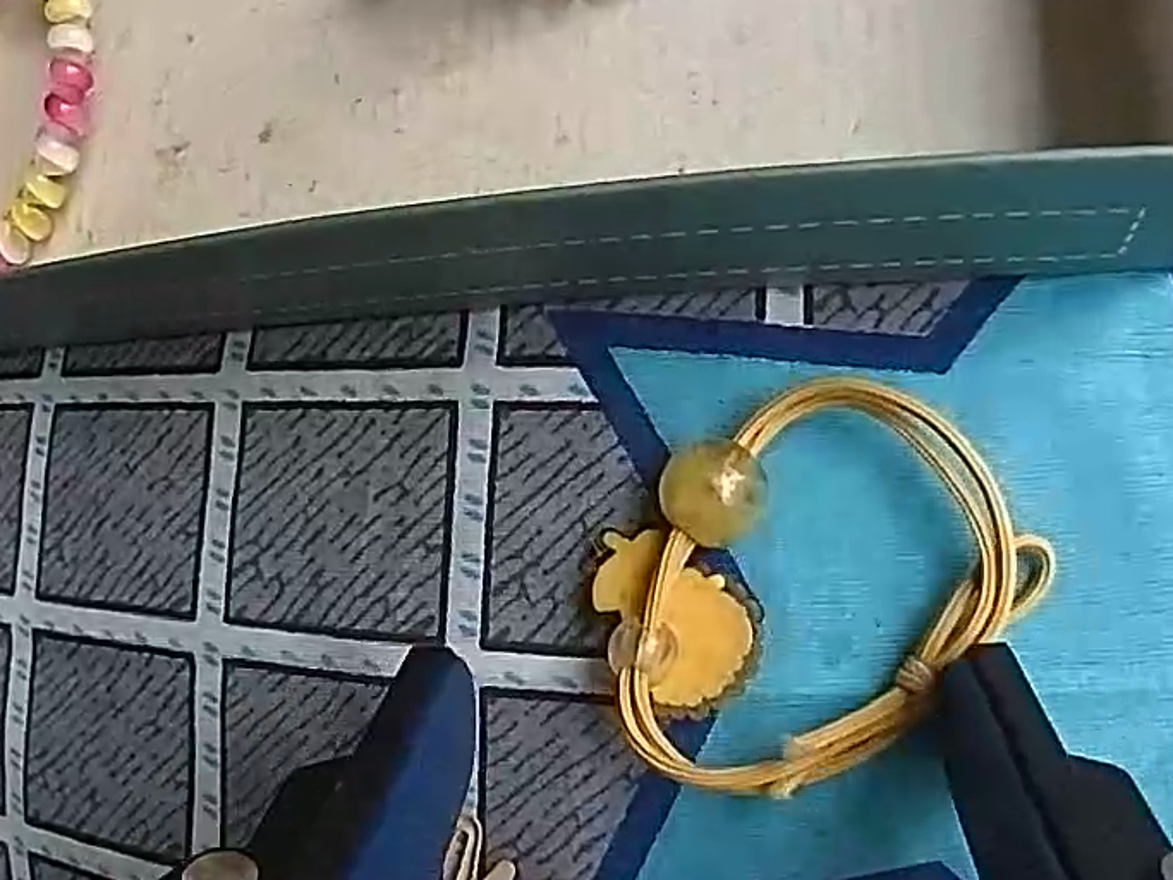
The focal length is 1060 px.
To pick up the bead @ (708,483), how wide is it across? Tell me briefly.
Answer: About 1.3 centimetres, judging by the image.
